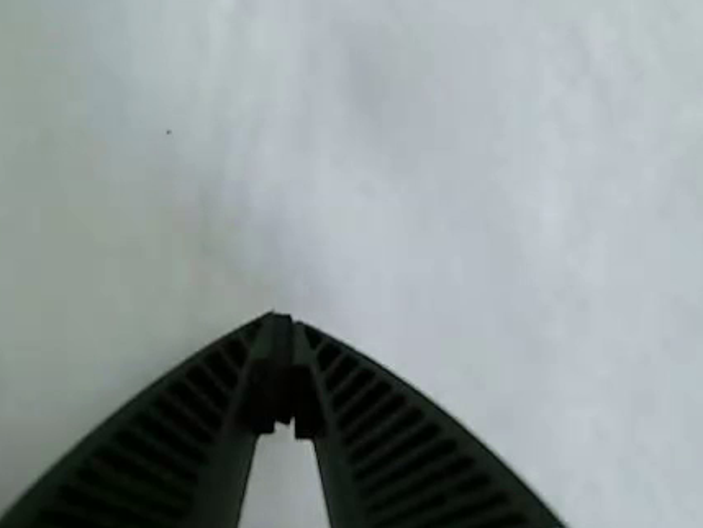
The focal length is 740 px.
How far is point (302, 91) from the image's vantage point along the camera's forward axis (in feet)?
0.458

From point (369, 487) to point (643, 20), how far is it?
93 millimetres

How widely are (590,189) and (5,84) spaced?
117mm

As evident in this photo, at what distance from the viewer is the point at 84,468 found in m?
0.093

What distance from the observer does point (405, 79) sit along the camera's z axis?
0.136 metres

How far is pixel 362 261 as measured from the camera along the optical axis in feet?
0.462

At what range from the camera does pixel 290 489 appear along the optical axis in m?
0.147

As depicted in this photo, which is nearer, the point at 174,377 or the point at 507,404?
the point at 174,377

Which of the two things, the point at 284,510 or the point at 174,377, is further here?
the point at 284,510

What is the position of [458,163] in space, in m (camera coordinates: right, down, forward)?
(0.020, -0.019, 0.136)

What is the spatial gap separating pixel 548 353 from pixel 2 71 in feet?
0.399

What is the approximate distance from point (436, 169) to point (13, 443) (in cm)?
10.4

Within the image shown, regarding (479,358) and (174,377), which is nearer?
(174,377)

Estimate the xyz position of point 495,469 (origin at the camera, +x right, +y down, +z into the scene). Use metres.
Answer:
(0.018, 0.026, 0.095)

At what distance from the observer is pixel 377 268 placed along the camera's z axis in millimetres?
140

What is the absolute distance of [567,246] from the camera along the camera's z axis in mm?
135

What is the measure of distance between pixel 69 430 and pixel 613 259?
113mm

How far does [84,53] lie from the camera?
14.6 cm

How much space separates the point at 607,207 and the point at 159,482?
0.088m

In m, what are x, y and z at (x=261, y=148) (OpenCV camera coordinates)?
(-0.017, -0.022, 0.142)

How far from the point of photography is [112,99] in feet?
0.478
